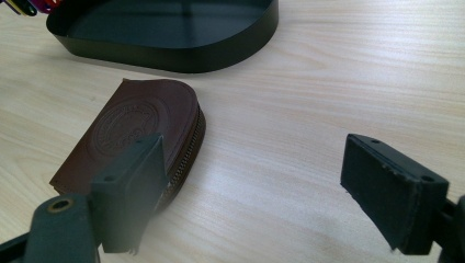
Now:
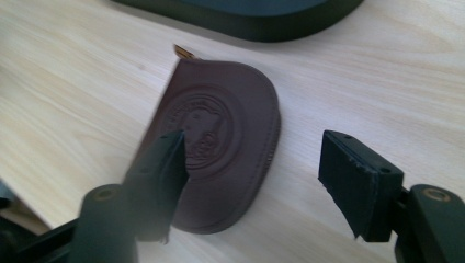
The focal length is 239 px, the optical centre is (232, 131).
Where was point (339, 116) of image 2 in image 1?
[252, 116]
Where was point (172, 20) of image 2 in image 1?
[125, 64]
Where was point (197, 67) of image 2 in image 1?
[136, 85]
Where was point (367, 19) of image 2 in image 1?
[269, 53]
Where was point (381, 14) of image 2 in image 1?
[278, 50]
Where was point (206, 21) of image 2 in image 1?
[150, 60]
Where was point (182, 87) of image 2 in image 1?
[121, 99]
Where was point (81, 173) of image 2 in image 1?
[10, 193]
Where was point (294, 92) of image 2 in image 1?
[217, 103]
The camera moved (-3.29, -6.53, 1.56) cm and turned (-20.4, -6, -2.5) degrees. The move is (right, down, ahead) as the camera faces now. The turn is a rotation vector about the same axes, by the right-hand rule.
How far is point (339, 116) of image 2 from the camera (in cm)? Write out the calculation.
Match in image 1: (252, 116)
Lens distortion: small
Without the rotation = (252, 116) rotated by (20.4, 6, 2.5) degrees = (284, 25)
Shift in y = 25 − 116 = -91 px
Pixels from centre = 25 − 131 = -106 px
Depth = (focal length × move down − pixels from centre × move ahead) ÷ shift = (239 × (-6.53) − (-106) × 1.56) ÷ (-91) = (-1560.67 − (-165.36)) ÷ (-91) = -1395.31 ÷ (-91) = 15.3 cm
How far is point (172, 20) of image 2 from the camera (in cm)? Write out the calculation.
Match in image 1: (125, 64)
Lens distortion: small
Without the rotation = (125, 64) rotated by (20.4, 6, 2.5) degrees = (143, -42)
Shift in y = -42 − 20 = -62 px
Pixels from centre = -42 − 131 = -173 px
Depth = (focal length × move down − pixels from centre × move ahead) ÷ shift = (239 × (-6.53) − (-173) × 1.56) ÷ (-62) = (-1560.67 − (-269.88)) ÷ (-62) = -1290.79 ÷ (-62) = 20.8 cm
